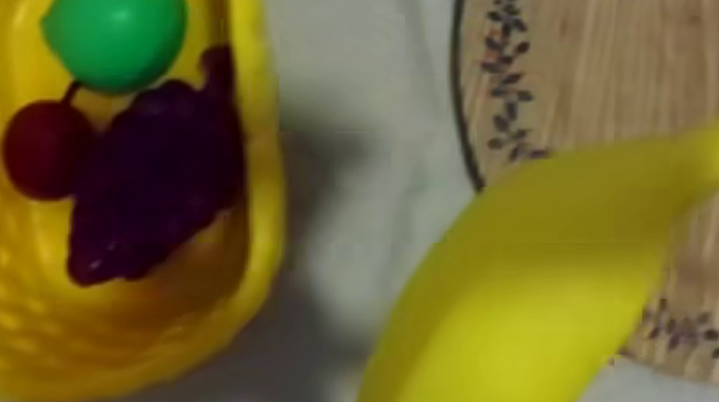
> So how far away from us is the small red fruit at <46, 149> in this picture, in mm? Leave out the unit.
300
> What's the depth to the green pear at <116, 18>, in mm? Leave out the unit.
280
> Please tell me the depth of point <18, 103> as seen from the camera. In mm, please. Leave out the unit.
335
> Depth reading at point <173, 271>, in mm? Leave out the unit.
312
> How far is point <620, 51> from where the picture was taken, in mm? Leave out the unit.
316
> Estimate how far the small red fruit at <46, 149> lies from the green pear at <116, 18> in the physical scene. In mm, please. Leave out the unit.
72
> Camera distance of point <383, 208>, in mm? Leave out the unit.
332
> Estimate the true distance between point <383, 208> and point <452, 7>. In mm, please. Leave out the unit.
106
